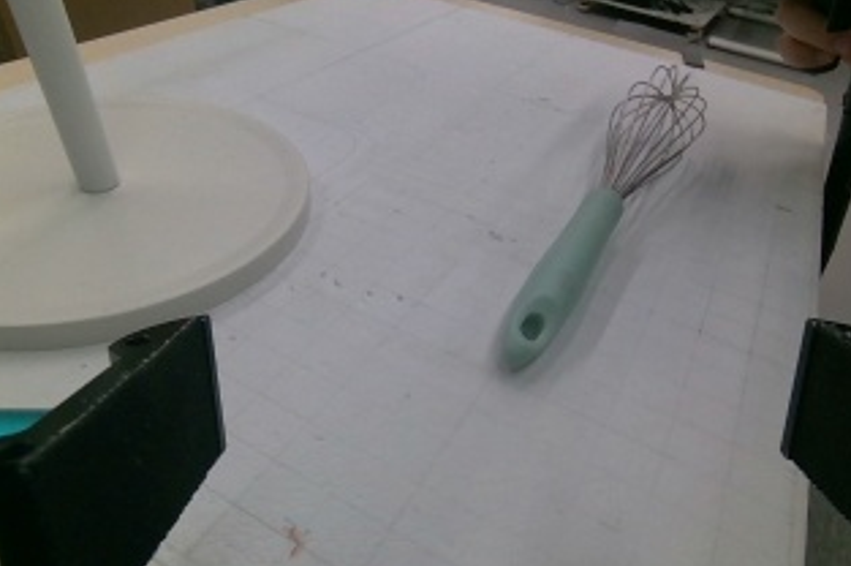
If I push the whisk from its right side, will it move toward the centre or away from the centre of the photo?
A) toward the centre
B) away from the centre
A) toward the centre
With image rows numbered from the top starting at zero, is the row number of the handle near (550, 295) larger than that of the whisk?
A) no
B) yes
B) yes
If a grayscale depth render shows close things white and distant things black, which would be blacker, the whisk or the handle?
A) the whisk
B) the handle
A) the whisk
